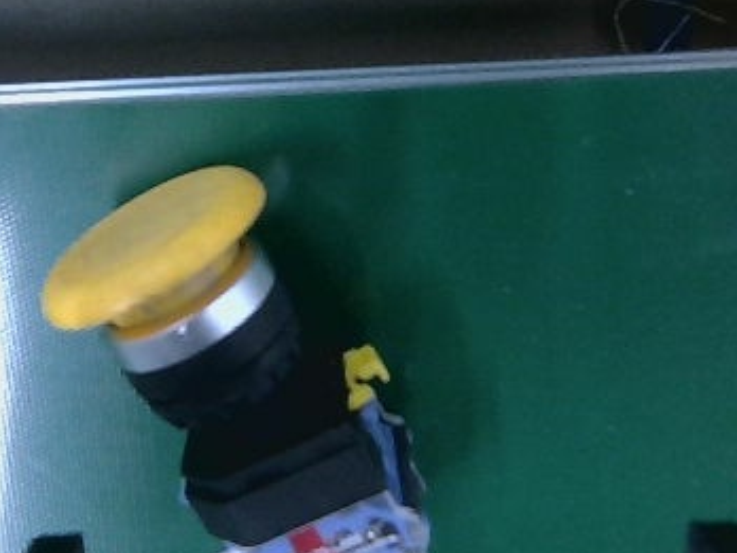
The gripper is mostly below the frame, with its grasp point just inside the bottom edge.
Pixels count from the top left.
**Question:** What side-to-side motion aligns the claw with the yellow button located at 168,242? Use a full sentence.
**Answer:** For the fingers to line up with the yellow button located at 168,242, the hand should shift 3 cm to the left.

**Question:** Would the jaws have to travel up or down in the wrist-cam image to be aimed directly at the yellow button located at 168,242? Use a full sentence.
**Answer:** To aim directly at the yellow button located at 168,242, the end effector must shift, in its own camera frame, up.

